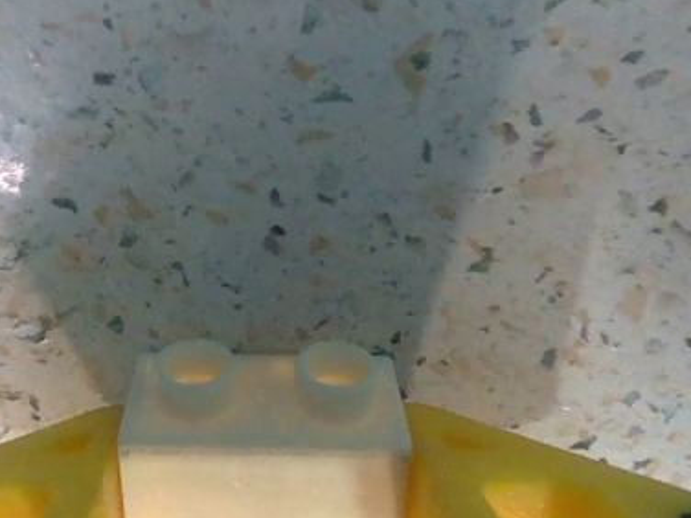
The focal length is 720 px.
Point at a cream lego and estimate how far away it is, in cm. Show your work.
Position in the image: (261, 491)
Edge pixels: (120, 473), (407, 473)
Span in pixels = 407 - 120 = 287 px
Actual span ~ 3.1 cm
Depth = focal length * actual span / span in pixels = 720 * 3.1 / 287 = 7.8 cm
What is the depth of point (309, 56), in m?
0.074
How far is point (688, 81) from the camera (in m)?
0.074
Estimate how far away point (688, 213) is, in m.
0.080
